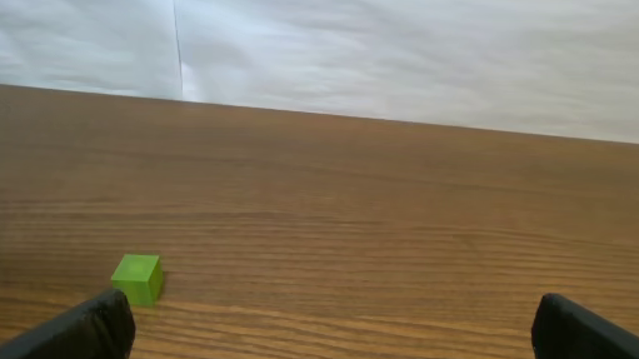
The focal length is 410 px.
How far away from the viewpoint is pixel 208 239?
37.7 centimetres

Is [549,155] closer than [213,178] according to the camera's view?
No

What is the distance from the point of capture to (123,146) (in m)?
0.51

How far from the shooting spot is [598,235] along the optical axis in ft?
1.39

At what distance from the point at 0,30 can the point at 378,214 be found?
600mm

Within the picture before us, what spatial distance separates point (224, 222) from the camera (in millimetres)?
400

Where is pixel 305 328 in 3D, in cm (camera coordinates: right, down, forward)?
(-1.0, 10.9, 29.8)

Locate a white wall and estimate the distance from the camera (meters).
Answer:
(434, 35), 0.573 meters

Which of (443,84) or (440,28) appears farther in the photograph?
(443,84)

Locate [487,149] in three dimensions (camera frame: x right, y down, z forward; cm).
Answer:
(24.1, -4.3, 58.3)

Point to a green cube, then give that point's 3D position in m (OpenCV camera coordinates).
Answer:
(138, 278), at (-0.132, 0.072, 0.300)

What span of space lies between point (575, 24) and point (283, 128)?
429 millimetres

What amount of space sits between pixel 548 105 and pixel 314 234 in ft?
1.49

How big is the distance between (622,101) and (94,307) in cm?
74.7

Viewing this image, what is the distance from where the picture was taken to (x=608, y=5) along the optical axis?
0.54 metres

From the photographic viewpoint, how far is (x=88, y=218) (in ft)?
1.28

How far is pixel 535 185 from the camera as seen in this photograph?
19.92 inches

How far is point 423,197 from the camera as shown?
1.524ft

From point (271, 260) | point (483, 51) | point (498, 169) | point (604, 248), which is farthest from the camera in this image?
point (483, 51)
